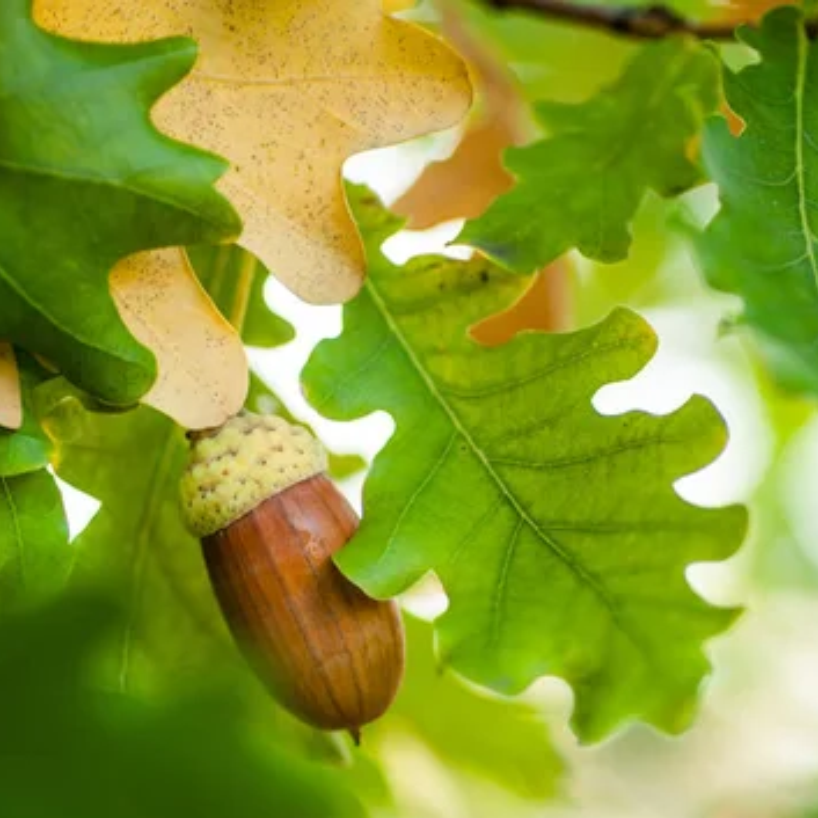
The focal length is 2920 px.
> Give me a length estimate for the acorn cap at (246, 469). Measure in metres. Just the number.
0.014
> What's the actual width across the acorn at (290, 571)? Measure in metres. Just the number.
0.015
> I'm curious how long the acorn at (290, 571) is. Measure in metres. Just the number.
0.033
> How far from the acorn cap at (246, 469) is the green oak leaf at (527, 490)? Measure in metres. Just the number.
0.028
